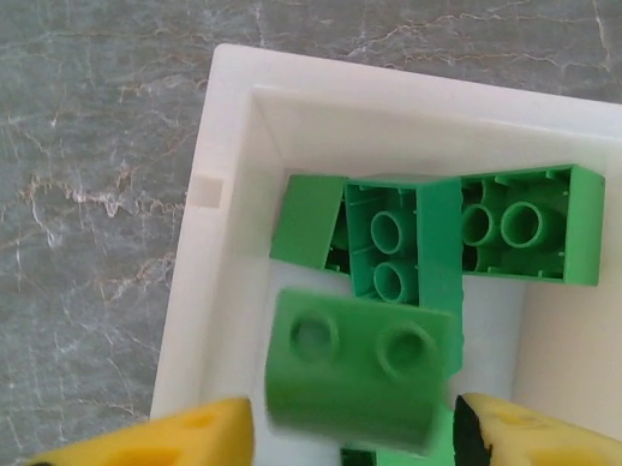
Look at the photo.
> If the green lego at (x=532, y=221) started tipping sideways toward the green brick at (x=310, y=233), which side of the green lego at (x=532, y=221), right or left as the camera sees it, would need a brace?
Left
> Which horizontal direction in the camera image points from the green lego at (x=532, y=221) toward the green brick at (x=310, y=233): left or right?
Left
